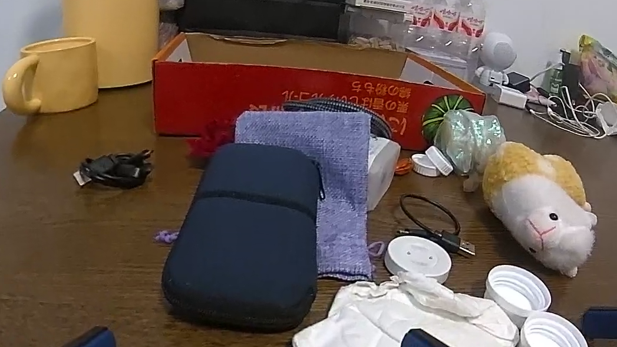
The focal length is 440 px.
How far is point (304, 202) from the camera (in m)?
0.24
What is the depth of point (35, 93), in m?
0.44
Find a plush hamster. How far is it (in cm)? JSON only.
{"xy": [535, 192], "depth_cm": 26.1}
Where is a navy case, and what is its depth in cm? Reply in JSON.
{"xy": [240, 264], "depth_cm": 20.2}
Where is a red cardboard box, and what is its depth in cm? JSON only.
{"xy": [207, 78], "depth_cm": 37.1}
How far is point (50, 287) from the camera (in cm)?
21.6
